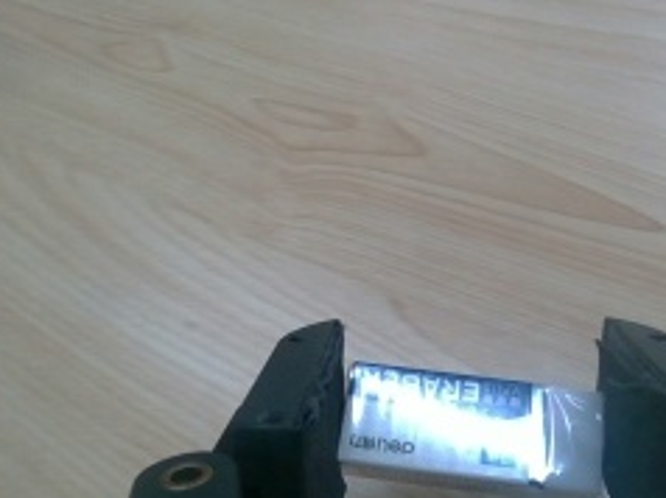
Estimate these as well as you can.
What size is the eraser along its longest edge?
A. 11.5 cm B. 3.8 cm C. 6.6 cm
B
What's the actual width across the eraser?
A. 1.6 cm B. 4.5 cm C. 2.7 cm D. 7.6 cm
A
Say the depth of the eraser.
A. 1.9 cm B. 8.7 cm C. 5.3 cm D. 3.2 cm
B
